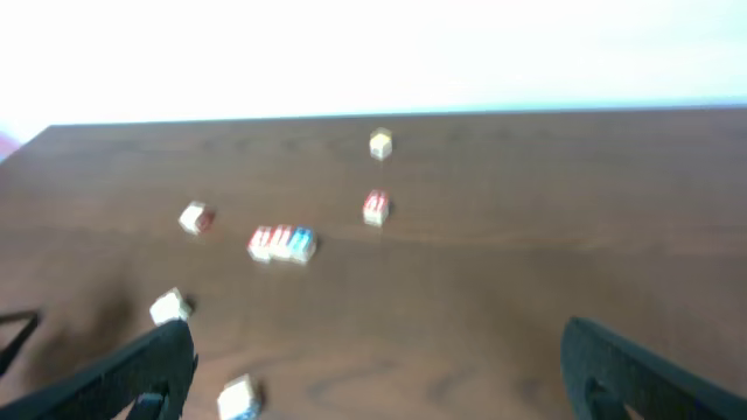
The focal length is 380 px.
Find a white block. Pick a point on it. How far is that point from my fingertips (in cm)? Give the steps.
Where the fingertips would meet: at (369, 347), depth: about 9.5 cm
White block: at (379, 145), depth: about 69.9 cm
Ahead = object depth - fingertip depth = 69.9 - 9.5 = 60.4 cm
Right of the fingertips: about 1.8 cm
Down from the fingertips: about -15.0 cm
Distance = sqrt(ahead^2 + right^2 + down^2) = sqrt(60.4^2 + 1.8^2 + (-15.0)^2) = 62.3 cm
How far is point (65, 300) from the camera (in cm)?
57.3
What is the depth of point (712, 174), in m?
0.581
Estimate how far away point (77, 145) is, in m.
0.898
